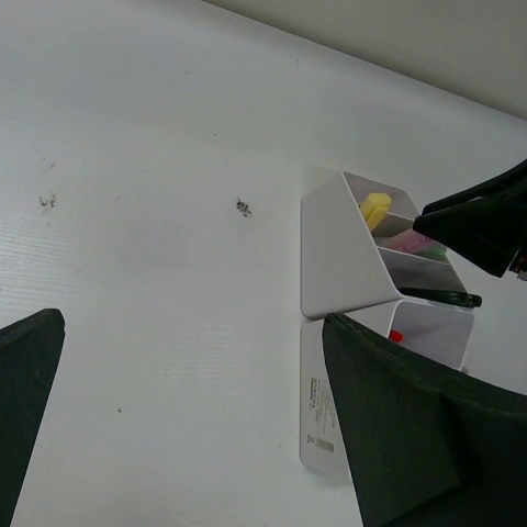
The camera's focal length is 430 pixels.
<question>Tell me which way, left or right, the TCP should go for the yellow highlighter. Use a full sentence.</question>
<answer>With the gripper as reference, the yellow highlighter sits to the right.</answer>
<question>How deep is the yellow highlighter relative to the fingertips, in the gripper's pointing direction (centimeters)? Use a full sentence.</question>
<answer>Projected onto the approach axis, the distance from the fingertips to the yellow highlighter comes to 20.8 centimeters.</answer>
